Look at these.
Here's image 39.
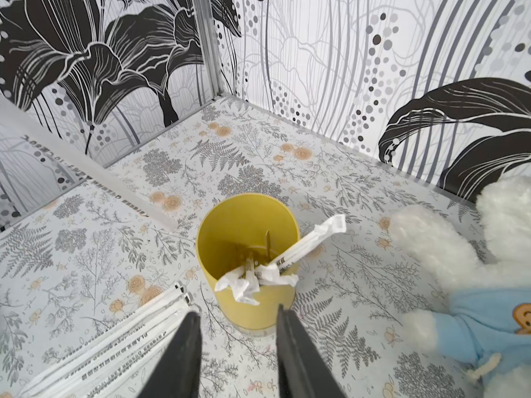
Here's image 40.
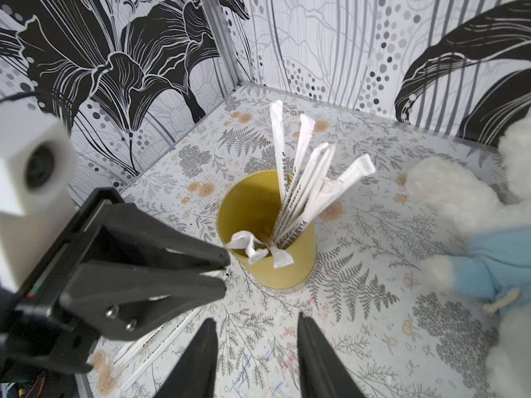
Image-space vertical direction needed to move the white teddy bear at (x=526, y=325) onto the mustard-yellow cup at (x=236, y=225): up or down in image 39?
up
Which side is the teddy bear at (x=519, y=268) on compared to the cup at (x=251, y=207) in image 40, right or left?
right
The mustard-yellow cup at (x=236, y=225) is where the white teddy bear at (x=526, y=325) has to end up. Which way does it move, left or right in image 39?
left
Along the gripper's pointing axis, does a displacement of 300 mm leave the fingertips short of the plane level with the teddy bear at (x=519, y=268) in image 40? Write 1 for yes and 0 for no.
0
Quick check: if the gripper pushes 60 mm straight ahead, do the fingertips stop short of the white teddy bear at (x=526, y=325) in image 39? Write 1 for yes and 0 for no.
1
